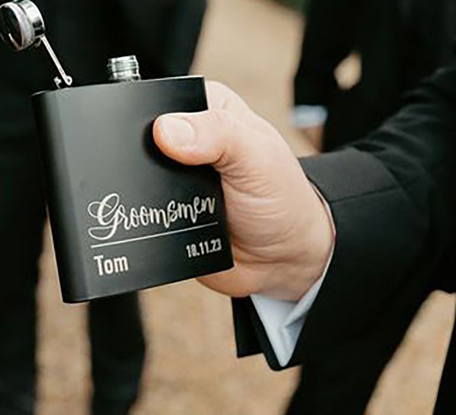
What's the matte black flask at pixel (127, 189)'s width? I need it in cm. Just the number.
9.6
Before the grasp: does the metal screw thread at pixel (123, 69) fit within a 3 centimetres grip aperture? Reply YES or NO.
YES.
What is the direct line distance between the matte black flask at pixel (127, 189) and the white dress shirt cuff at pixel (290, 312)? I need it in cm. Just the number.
19.6
